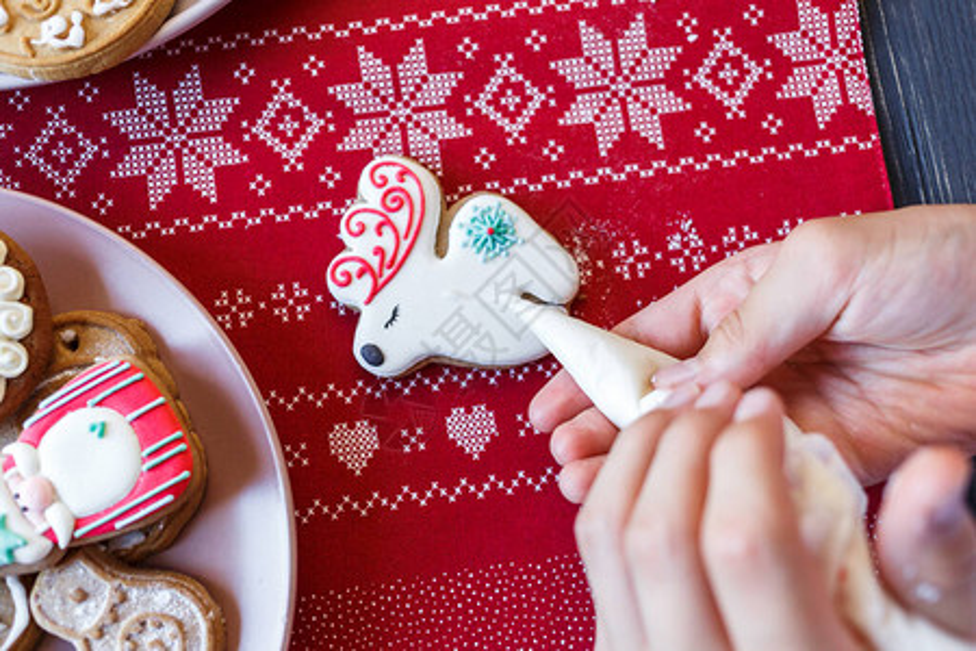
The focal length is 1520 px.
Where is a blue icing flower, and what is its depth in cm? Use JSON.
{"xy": [491, 233], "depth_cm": 54.3}
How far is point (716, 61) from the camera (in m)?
0.571
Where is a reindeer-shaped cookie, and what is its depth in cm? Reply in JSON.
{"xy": [441, 274], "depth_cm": 54.4}
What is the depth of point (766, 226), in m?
0.563
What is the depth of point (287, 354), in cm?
55.6
